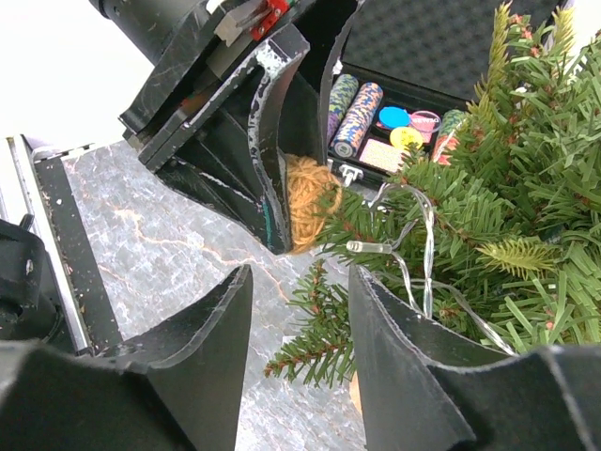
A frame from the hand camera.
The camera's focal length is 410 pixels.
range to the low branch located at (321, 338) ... 214 millimeters
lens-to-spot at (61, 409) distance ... 38 millimeters
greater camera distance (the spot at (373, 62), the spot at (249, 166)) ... the spot at (373, 62)
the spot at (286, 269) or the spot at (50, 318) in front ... the spot at (50, 318)
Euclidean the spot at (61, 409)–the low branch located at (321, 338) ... 184 millimeters
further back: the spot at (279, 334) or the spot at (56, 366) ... the spot at (279, 334)
